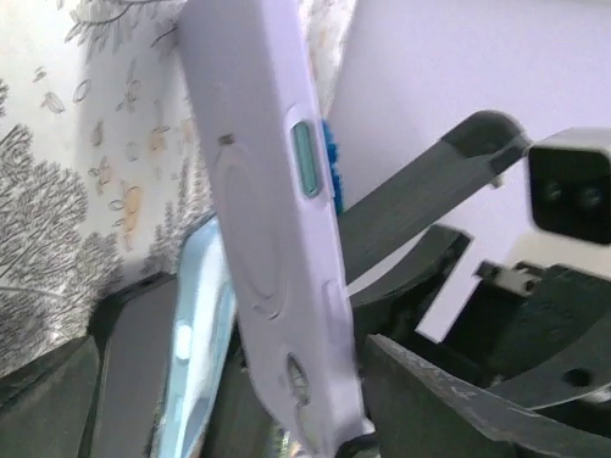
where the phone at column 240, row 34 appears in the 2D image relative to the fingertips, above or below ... above
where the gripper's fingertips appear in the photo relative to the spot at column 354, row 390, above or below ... above
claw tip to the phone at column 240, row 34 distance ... 3.2 inches
